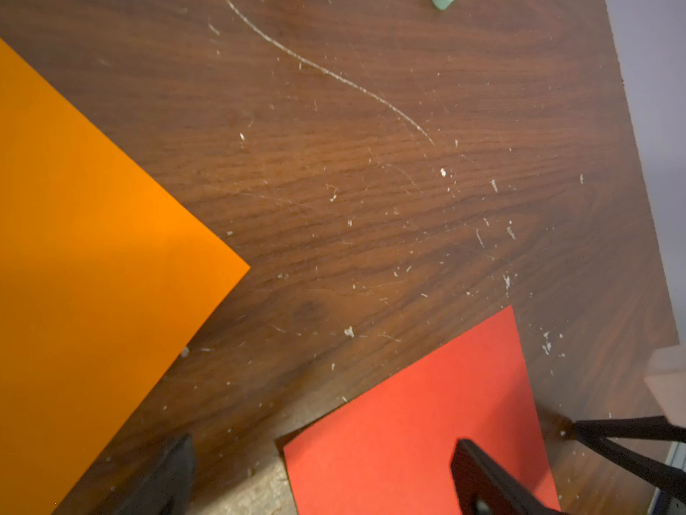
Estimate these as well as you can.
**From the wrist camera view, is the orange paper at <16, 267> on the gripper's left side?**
yes

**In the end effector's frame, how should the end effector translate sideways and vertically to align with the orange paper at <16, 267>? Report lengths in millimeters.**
You'd move 88 millimeters to the left and 53 millimeters up.

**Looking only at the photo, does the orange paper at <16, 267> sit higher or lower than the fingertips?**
The orange paper at <16, 267> is higher in the photo.

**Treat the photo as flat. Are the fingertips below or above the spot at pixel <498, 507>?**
In the photo, the fingertips are above the spot at pixel <498, 507>.

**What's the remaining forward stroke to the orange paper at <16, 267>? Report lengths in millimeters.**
15 millimeters from the fingertips.

